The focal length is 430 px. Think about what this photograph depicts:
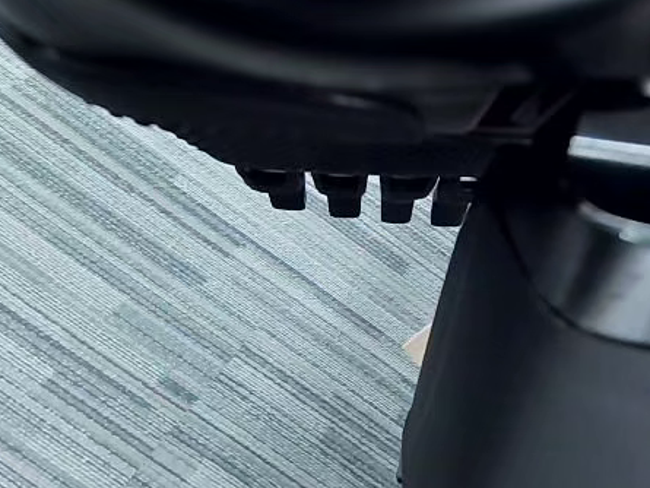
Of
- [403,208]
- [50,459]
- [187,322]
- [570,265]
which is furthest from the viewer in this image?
[187,322]

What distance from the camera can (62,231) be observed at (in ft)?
1.929

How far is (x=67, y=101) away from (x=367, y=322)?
0.518 metres

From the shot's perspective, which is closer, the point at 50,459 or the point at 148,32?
the point at 148,32

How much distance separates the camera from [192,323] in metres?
0.578

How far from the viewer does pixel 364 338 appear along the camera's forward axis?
2.035ft

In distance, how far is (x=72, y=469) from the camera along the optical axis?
19.13 inches

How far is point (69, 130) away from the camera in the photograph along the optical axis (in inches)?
25.70

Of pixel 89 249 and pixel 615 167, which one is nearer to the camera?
pixel 615 167

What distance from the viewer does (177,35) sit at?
0.047 meters

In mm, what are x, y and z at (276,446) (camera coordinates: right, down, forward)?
(-60, 251, 534)

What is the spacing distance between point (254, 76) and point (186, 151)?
670 mm

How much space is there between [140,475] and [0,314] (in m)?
0.240

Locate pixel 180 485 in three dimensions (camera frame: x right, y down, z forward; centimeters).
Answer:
(-16.2, 27.2, 49.5)

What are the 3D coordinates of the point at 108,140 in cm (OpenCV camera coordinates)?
(-29.4, -14.0, 66.0)

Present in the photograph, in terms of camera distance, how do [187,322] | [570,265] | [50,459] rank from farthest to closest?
[187,322] → [50,459] → [570,265]

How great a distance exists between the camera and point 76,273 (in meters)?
0.573

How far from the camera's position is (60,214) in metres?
0.597

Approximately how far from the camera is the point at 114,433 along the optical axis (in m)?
0.509

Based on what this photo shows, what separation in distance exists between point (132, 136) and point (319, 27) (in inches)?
27.29

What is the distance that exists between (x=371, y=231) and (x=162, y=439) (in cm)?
40.7

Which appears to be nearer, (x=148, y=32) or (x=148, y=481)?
(x=148, y=32)

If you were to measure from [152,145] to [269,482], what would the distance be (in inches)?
19.09
